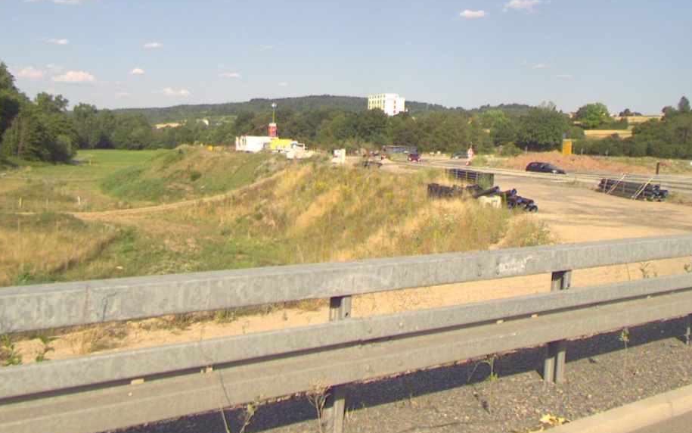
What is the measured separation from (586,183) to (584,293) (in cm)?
5185

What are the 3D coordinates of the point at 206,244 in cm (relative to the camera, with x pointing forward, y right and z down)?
(6309, -1182, 227)

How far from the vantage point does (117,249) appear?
6040 centimetres

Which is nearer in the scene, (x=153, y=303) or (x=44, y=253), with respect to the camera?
(x=153, y=303)

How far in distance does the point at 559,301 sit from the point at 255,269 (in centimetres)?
3951

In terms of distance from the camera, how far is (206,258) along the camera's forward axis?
58.2m

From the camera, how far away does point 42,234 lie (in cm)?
6299

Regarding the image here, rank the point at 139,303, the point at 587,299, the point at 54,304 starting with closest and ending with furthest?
1. the point at 587,299
2. the point at 54,304
3. the point at 139,303

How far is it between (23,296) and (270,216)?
130ft

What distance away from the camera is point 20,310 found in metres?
28.8

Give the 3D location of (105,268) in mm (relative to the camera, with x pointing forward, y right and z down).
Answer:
(48919, -15939, 3313)

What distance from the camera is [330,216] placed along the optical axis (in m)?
62.0

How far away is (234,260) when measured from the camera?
189 feet

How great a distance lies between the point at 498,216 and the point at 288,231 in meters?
39.8

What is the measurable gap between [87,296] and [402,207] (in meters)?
20.6

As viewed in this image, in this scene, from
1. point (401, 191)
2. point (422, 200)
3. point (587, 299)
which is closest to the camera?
point (587, 299)

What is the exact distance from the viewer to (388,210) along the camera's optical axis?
170 ft

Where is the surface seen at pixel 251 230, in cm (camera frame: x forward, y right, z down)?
(6890, -873, 124)

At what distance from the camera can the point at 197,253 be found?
2359 inches

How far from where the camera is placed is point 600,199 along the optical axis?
1950 inches

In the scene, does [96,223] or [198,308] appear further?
[96,223]

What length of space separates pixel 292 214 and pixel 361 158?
36.5ft

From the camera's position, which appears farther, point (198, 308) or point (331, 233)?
point (331, 233)
